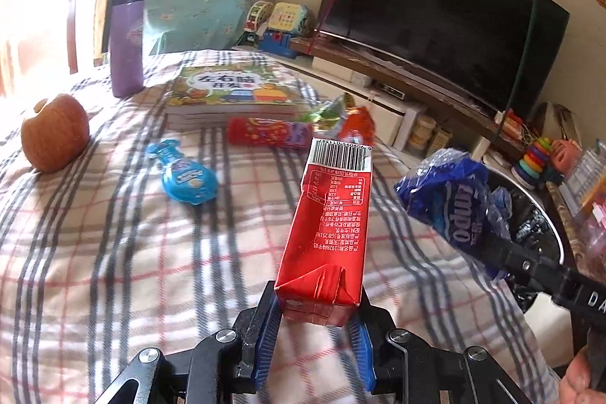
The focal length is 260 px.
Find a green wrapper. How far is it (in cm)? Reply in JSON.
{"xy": [331, 111], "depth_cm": 32.0}
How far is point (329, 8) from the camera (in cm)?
98.7
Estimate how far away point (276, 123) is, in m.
0.26
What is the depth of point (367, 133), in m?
0.26
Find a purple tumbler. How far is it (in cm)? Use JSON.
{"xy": [126, 42], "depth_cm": 25.8}
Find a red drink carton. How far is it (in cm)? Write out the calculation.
Position in the image: (331, 230)
Edge pixels: (294, 216), (367, 229)
Apparent size = √((367 − 294)² + (229 − 216)²) = 74 px
Actual size ≈ 2.9 cm
Depth = focal length × actual size / apparent size = 260 × 2.9 / 74 = 10.2 cm
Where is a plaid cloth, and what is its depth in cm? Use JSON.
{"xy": [111, 282], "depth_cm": 13.5}
